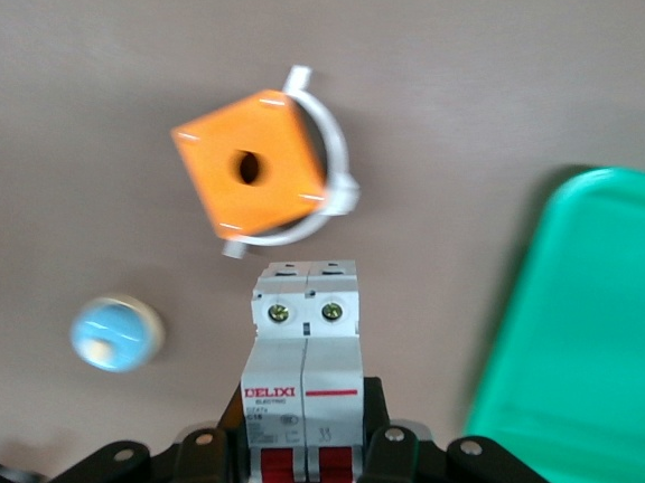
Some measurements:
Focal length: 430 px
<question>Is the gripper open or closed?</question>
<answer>Closed on an object</answer>
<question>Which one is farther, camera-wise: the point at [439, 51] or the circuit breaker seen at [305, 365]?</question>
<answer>point at [439, 51]</answer>
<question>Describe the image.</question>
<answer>A gripper at the bottom edge holds a white DELIXI circuit breaker above a grey-brown surface with an orange square part with a white curved piece, a round blue object and a green tray.</answer>
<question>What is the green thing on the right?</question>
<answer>A green plastic tray</answer>
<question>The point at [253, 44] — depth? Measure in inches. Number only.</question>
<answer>12.3</answer>
